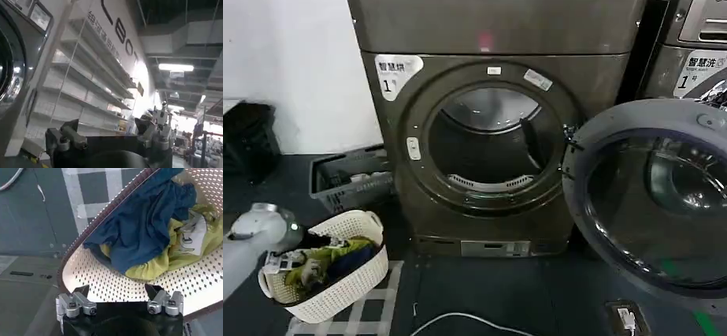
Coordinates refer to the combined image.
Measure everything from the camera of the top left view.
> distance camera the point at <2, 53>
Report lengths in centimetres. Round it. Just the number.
63
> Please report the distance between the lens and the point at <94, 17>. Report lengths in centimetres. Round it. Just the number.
252
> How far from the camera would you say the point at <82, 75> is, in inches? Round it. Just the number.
79
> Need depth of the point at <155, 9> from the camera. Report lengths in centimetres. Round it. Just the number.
427
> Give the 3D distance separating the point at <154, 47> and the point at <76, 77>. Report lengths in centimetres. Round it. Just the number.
340
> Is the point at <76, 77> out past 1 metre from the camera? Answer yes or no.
Yes.
